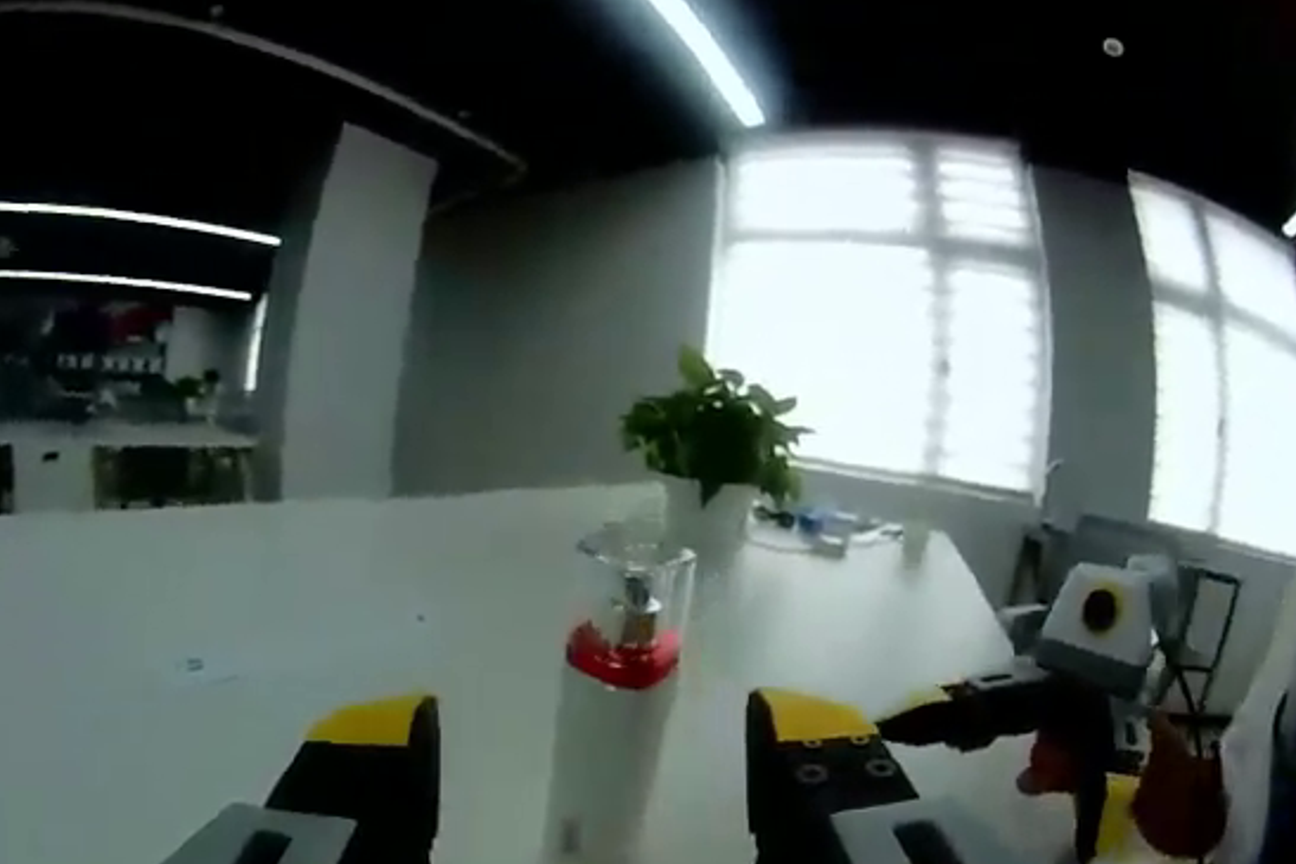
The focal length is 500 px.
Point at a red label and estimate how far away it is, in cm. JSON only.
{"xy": [624, 666], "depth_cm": 16.9}
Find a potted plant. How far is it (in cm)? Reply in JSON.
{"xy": [719, 441], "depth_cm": 85.5}
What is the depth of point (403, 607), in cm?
47.6
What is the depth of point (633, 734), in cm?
17.0
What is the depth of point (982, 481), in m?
1.715
